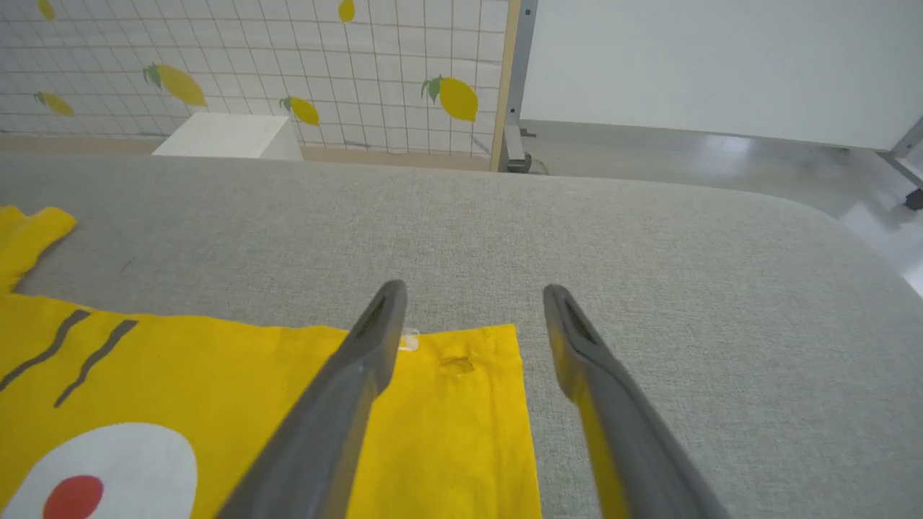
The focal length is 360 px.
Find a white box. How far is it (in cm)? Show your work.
Pixel: (223, 137)
Endpoints: (173, 133), (295, 137)
Span in the image = √((295 − 173)² + (137 − 133)²) = 122 px
Physical span ≈ 25.1 cm
Distance = focal length × physical span ÷ span in the image = 360 × 25.1 ÷ 122 = 74.1 cm
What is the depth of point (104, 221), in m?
0.248
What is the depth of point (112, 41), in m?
0.678
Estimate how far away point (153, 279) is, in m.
0.214
